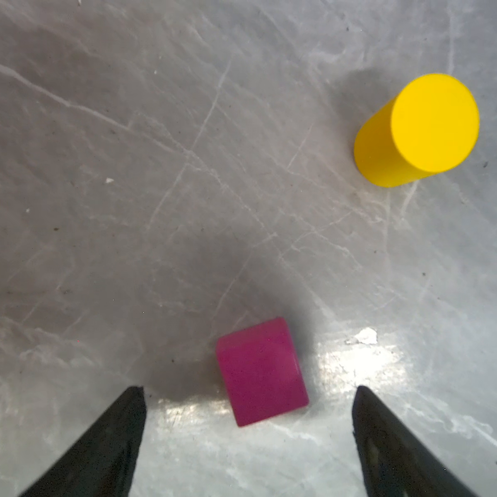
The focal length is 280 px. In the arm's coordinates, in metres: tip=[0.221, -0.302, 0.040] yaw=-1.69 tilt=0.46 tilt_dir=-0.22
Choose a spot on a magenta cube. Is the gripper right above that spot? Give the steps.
Magenta cube: at (261, 372)
Spot straight below the gripper: (245, 384)
Error right in the picture ≈ 0.007 m
Error up in the picture ≈ 0.004 m
Picture right, in the arm's axes = (cos(yaw), sin(yaw)) = (cos(-1.69), sin(-1.69)) = (-0.119, -0.993)
Picture up, in the arm's axes = (-sin(yaw), cos(yaw)) = (0.993, -0.119)
Move = error right × picture right + error up × picture up = 0.007 × (-0.119, -0.993) + 0.004 × (0.993, -0.119) = (0.003, -0.007) m
Target = tip + move = (0.221, -0.302) + (0.003, -0.007) = (0.224, -0.309) m
Length of the move = √(0.003² + (-0.007)²) = 0.008 m
Lined up (within 0.02 m)? 0.008 < 0.02, so yes
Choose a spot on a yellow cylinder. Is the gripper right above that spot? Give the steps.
Yellow cylinder: at (416, 129)
Spot straight below the gripper: (245, 384)
Error right in the picture ≈ 0.056 m
Error up in the picture ≈ 0.085 m
Picture right, in the arm's axes = (cos(yaw), sin(yaw)) = (cos(-1.69), sin(-1.69)) = (-0.119, -0.993)
Picture up, in the arm's axes = (-sin(yaw), cos(yaw)) = (0.993, -0.119)
Move = error right × picture right + error up × picture up = 0.056 × (-0.119, -0.993) + 0.085 × (0.993, -0.119) = (0.078, -0.066) m
Target = tip + move = (0.221, -0.302) + (0.078, -0.066) = (0.299, -0.368) m
Length of the move = √(0.078² + (-0.066)²) = 0.102 m
Lined up (within 0.02 m)? 0.102 ≥ 0.02, so no
